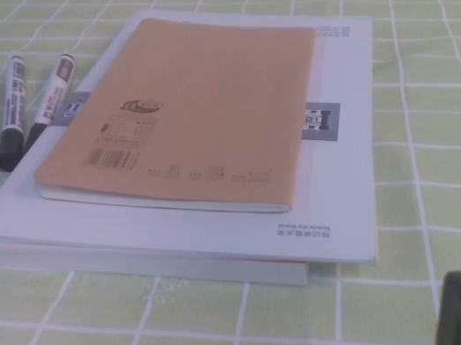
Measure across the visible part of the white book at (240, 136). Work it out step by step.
Physical span ≈ 21.1 cm
Edge pixels: (45, 129), (372, 141)
Span in the image = √((372 − 45)² + (141 − 129)²) = 327 px
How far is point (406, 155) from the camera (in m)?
0.354
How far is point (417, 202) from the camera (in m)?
0.320
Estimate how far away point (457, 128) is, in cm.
37.4
